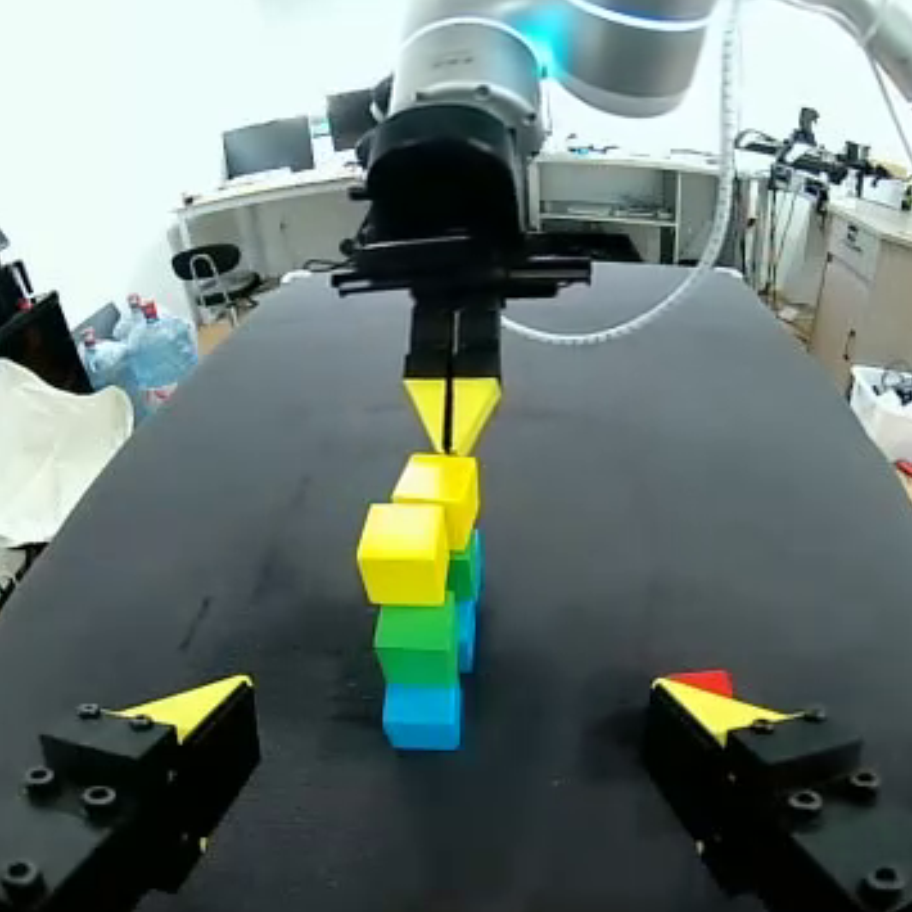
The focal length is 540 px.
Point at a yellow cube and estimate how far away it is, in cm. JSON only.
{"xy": [404, 535], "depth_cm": 21.0}
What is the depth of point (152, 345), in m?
1.743
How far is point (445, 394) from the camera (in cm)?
25.5
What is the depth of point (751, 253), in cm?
226.2
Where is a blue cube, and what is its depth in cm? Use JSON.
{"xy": [420, 715], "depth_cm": 21.0}
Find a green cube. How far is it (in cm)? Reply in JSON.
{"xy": [414, 638], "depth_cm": 20.7}
